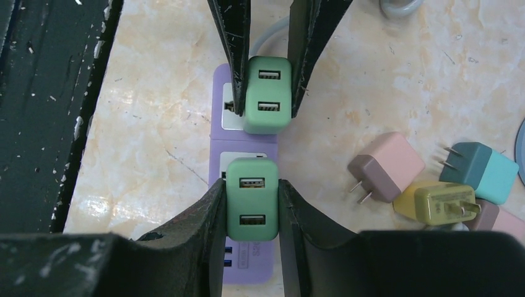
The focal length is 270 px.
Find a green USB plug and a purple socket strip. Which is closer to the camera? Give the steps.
Green USB plug: pixel (252, 172), depth ≈ 12.8 cm
Purple socket strip: pixel (250, 270), depth ≈ 19.1 cm
Depths: 12.8 < 19.1
Closer to the camera: green USB plug
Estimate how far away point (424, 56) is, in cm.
24.2
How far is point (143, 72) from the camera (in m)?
0.214
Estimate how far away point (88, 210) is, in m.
0.207
